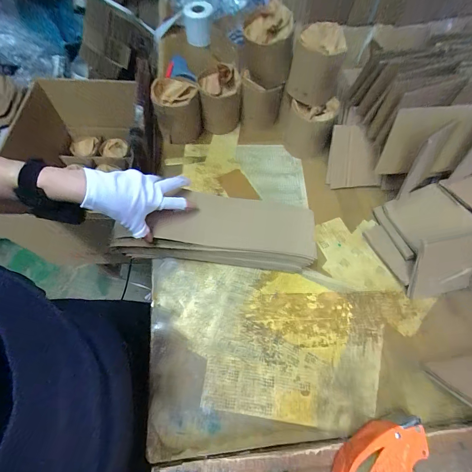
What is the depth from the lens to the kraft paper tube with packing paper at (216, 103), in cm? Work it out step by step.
Edge pixels: (217, 63), (227, 133)
Real size across the view ~ 18.1 cm
Size in pixels = sqrt((227 - 217)**2 + (133 - 63)**2) = 71 px
Focal length ~ 270 px
Depth = focal length * real size / size in pixels = 270 * 18.1 / 71 = 68.8 cm
